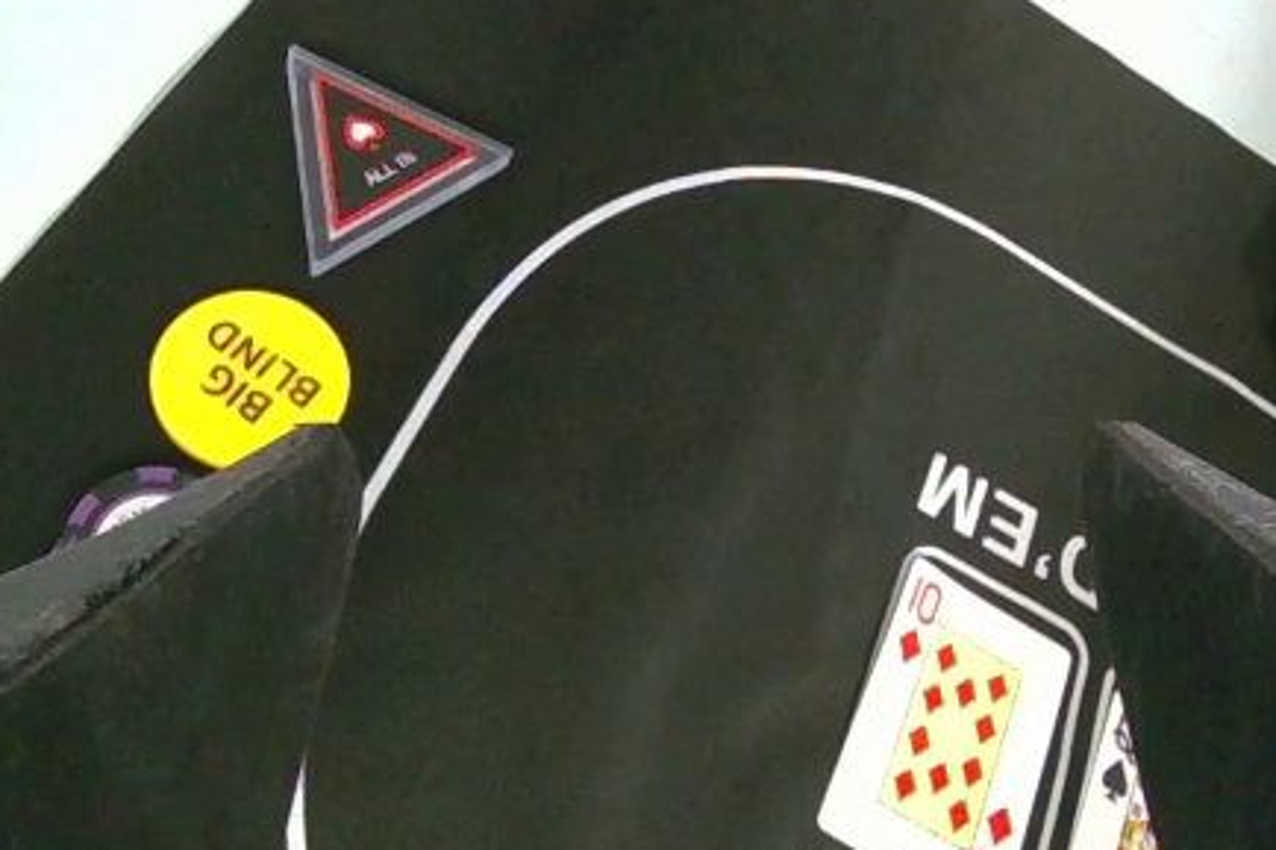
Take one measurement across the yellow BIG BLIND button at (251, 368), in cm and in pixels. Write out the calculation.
True size: about 5.1 cm
Edge pixels: (151, 407), (337, 335)
Size in pixels = sqrt((337 - 151)^2 + (407 - 335)^2) = 199 px
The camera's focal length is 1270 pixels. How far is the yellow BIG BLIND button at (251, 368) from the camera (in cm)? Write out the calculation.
Distance from the camera = focal length * true size / size in pixels = 1270 * 5.1 / 199 = 32.5 cm
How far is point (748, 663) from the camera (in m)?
0.359
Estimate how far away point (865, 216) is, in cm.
44.6
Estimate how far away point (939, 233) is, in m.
0.455
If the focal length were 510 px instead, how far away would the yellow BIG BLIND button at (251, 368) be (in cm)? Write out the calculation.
Distance from the camera = focal length * true size / size in pixels = 510 * 5.1 / 199 = 13.1 cm
